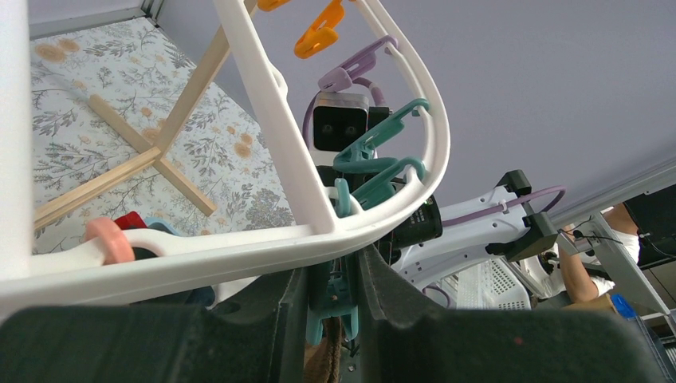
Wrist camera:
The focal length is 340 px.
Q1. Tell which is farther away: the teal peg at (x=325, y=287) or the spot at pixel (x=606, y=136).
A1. I think the spot at pixel (x=606, y=136).

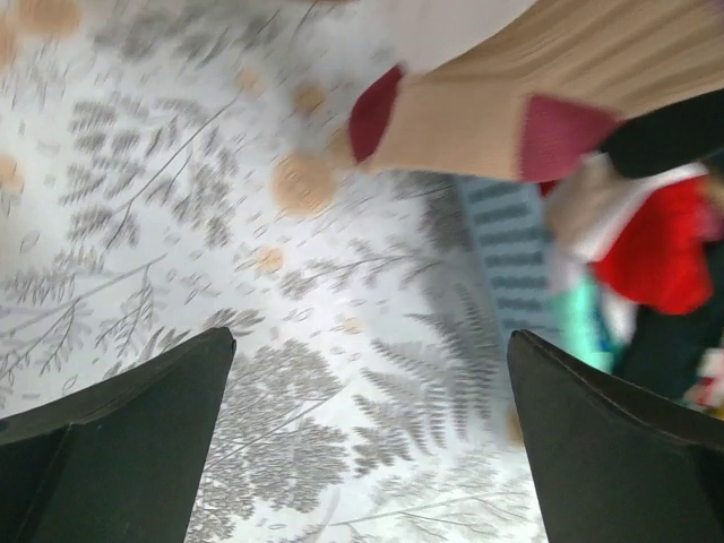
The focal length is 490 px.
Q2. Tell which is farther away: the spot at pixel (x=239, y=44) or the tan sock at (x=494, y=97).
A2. I think the spot at pixel (x=239, y=44).

